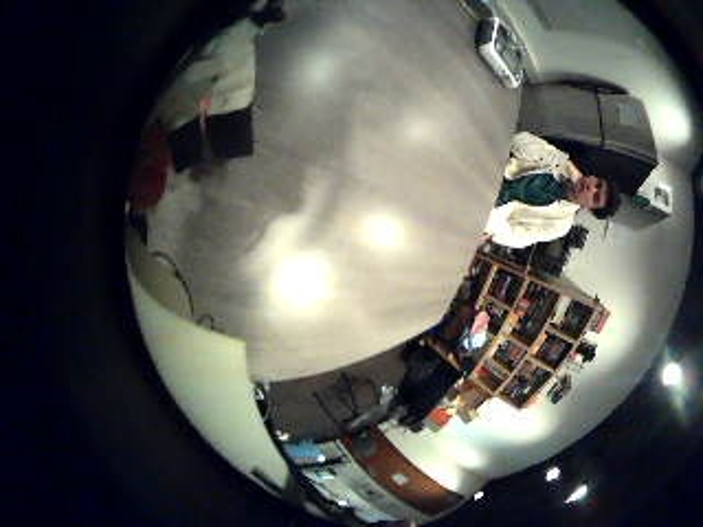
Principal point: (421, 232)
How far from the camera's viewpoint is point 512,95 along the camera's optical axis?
36.9cm

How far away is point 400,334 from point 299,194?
34.3cm

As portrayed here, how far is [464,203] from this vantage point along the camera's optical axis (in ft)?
1.119

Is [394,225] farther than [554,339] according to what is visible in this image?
No

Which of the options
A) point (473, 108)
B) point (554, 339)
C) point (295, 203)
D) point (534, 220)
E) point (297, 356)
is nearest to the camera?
point (295, 203)

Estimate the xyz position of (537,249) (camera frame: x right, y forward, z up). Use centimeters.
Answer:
(123.5, 153.7, -18.3)

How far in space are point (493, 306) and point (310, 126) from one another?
2.063 m

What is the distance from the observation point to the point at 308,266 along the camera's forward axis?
172mm

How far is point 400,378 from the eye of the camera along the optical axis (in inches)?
80.19

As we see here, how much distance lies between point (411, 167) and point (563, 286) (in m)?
2.064

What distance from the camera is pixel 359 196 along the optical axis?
192mm

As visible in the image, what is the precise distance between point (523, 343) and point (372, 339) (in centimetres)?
183.8

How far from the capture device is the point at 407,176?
229mm

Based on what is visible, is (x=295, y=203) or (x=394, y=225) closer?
(x=295, y=203)

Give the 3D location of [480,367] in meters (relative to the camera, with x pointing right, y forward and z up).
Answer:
(0.734, 1.629, -1.708)

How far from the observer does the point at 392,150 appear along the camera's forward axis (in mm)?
200

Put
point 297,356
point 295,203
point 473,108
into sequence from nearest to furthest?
point 295,203
point 297,356
point 473,108

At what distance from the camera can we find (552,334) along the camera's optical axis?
1234mm

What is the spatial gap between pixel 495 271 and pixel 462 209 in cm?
161.0

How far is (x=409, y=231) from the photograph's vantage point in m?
0.263

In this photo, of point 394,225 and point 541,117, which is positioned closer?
point 394,225

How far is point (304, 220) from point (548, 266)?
1.869m

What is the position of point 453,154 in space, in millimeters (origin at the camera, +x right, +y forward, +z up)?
(57, 277, 139)
